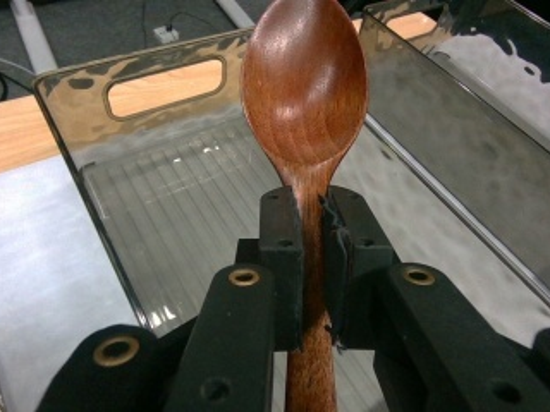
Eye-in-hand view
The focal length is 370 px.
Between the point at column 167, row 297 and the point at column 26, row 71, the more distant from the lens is the point at column 26, row 71.
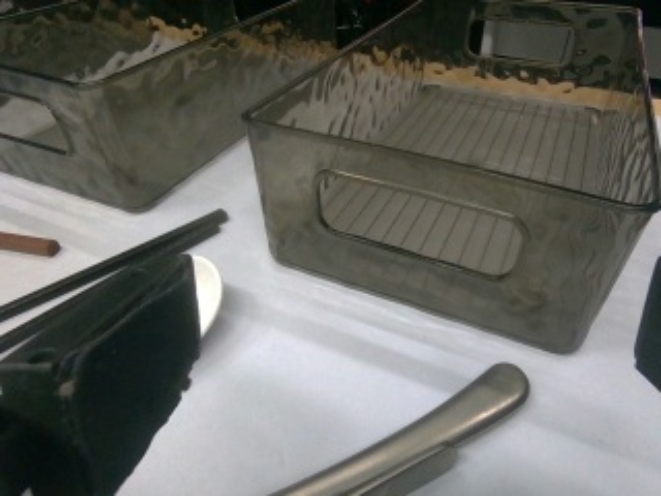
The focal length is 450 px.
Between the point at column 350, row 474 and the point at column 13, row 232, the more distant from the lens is the point at column 13, row 232.
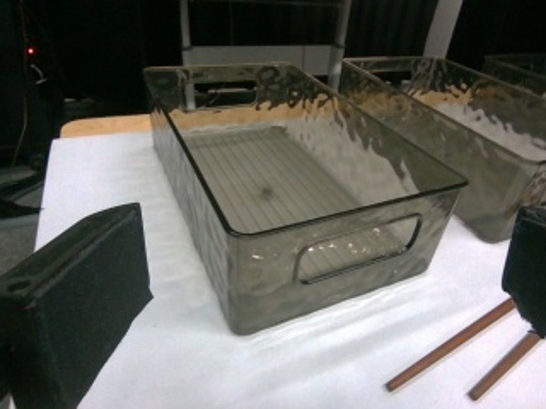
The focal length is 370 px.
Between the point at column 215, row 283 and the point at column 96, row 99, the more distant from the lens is the point at column 96, row 99.
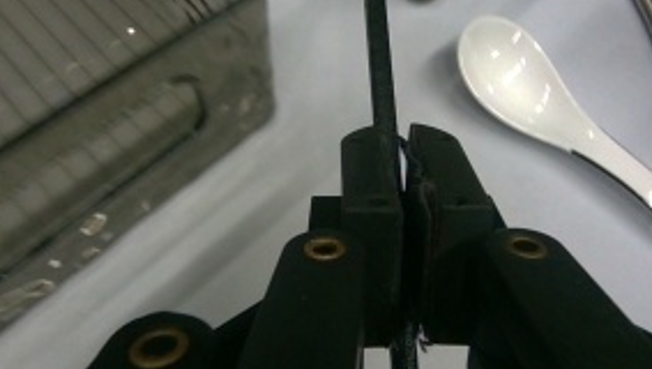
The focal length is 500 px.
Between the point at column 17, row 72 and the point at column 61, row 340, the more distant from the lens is the point at column 17, row 72.
